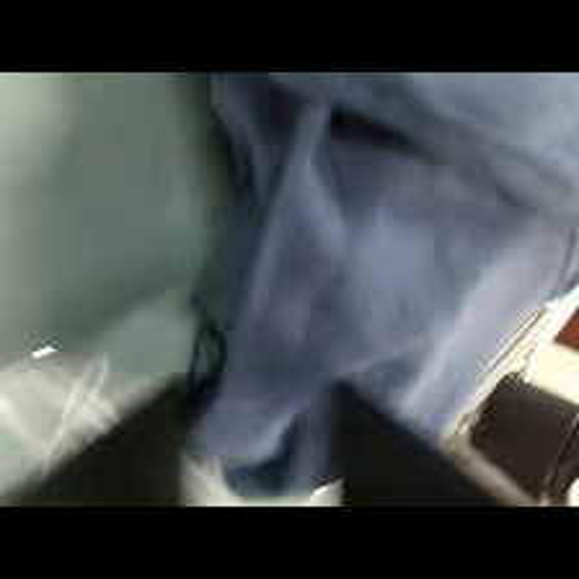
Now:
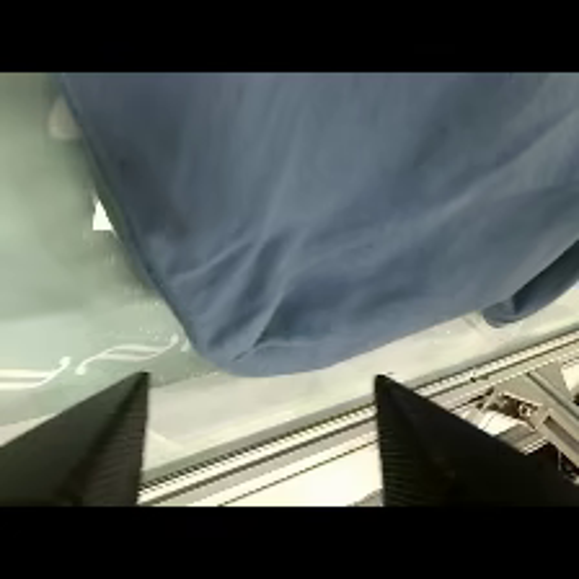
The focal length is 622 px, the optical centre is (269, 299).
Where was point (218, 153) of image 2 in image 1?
out of view
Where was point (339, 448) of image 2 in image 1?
out of view
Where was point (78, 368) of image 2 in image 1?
out of view
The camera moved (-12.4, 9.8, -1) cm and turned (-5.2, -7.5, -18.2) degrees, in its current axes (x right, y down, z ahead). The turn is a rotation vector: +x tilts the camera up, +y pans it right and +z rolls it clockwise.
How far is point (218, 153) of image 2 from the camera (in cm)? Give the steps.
In image 1: out of view, so can't triangulate
Estimated depth ~ 16.0 cm
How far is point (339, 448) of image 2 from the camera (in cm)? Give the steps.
In image 1: out of view, so can't triangulate
Estimated depth ~ 34.9 cm
